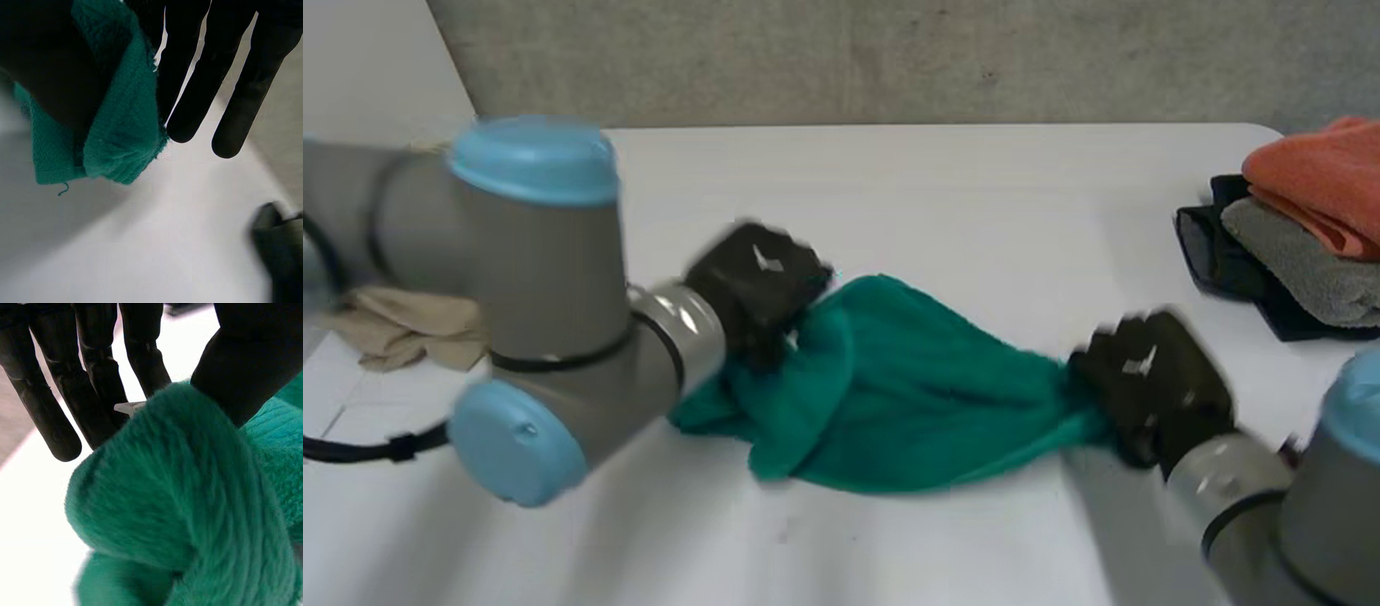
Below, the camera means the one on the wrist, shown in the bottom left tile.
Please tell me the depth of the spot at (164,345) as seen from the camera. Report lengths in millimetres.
Around 523 mm.
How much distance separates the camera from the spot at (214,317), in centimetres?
The camera is 46.0 cm from the spot at (214,317).
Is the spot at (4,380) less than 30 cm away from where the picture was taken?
No
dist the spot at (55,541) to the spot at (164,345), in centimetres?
Close to 42.9 cm.
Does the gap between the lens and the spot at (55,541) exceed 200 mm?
Yes
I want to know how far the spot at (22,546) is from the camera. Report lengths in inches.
About 13.9 in.
